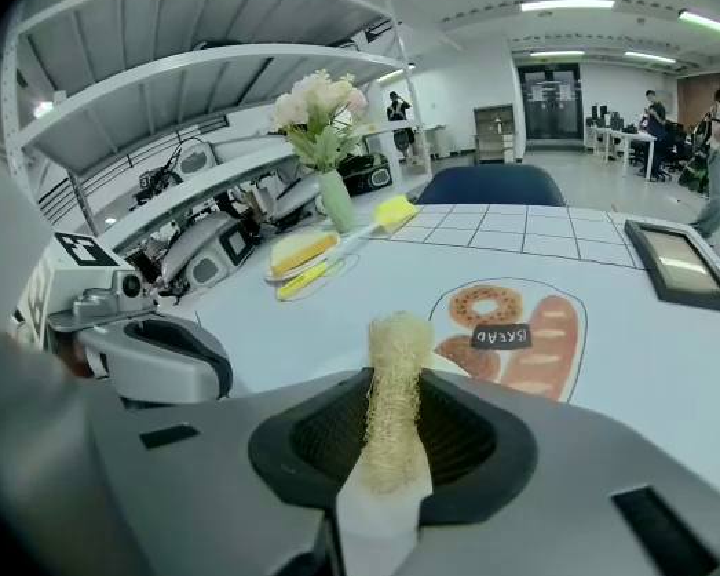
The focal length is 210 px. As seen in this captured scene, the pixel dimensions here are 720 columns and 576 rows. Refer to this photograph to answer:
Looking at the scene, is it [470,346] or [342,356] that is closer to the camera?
[470,346]

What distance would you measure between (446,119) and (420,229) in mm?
5105

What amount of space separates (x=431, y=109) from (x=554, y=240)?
5.31 m

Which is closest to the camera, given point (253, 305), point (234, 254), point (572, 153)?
point (253, 305)

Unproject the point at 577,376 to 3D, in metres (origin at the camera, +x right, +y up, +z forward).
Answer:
(0.139, -0.064, 0.088)

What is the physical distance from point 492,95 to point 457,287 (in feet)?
17.08

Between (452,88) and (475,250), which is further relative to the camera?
(452,88)

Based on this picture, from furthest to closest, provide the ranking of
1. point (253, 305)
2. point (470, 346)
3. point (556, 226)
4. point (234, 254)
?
1. point (234, 254)
2. point (253, 305)
3. point (556, 226)
4. point (470, 346)

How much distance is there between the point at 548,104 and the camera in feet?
7.56

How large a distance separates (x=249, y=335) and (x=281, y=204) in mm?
930

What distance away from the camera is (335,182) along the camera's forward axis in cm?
37.9

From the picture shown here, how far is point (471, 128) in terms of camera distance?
3308 millimetres

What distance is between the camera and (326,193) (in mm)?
387

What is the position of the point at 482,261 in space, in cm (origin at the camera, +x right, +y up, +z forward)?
(14.1, 3.0, 21.3)

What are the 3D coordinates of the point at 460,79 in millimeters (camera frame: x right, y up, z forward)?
(1923, 4355, 2776)

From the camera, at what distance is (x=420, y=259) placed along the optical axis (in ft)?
0.85

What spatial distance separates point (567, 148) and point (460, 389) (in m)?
5.99

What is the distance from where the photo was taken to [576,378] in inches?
3.48

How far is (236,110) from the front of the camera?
92.8 cm

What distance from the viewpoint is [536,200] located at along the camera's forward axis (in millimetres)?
272

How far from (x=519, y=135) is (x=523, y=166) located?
4.84 metres

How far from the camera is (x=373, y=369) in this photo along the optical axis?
4.09 inches
